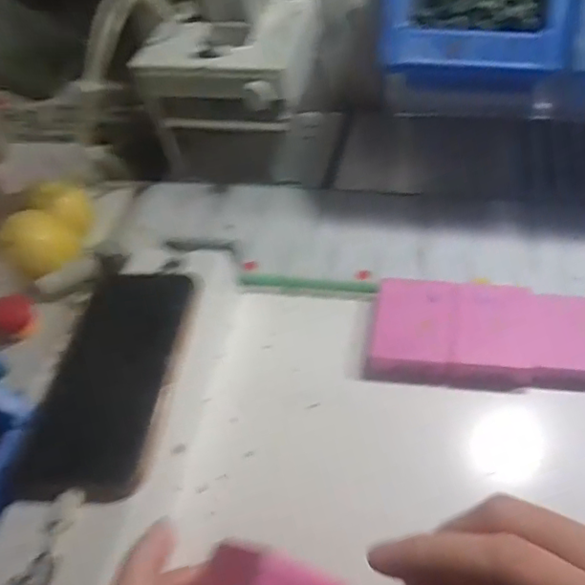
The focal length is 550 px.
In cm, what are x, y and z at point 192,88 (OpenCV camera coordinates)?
(-7.4, -16.1, 50.3)

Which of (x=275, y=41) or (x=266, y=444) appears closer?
(x=266, y=444)

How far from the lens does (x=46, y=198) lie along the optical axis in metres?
0.524

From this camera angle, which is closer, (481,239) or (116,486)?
(116,486)

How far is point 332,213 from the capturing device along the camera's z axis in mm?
511

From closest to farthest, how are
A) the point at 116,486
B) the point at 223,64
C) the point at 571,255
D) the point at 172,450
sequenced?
the point at 116,486
the point at 172,450
the point at 571,255
the point at 223,64

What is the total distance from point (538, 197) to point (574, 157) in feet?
0.273

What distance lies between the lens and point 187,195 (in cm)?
54.7

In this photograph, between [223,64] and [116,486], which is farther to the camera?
[223,64]

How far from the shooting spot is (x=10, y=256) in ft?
1.548

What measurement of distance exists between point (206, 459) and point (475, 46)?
33.3cm

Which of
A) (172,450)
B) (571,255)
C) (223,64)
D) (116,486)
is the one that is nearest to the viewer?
(116,486)

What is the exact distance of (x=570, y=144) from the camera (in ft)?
1.799

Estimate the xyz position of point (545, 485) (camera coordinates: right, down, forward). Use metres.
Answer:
(0.467, 0.355, 0.911)

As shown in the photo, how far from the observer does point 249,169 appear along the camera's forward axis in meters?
0.640

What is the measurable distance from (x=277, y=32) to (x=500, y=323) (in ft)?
1.030

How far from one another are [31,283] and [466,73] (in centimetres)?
37.0

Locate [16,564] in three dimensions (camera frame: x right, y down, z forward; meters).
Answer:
(-0.142, 0.145, 0.301)

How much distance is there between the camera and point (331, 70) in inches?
23.96

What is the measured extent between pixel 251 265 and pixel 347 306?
93mm

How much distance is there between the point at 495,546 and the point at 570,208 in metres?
0.416

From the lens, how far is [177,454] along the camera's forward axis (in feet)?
1.202

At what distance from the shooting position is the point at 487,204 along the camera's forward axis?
49.5 centimetres
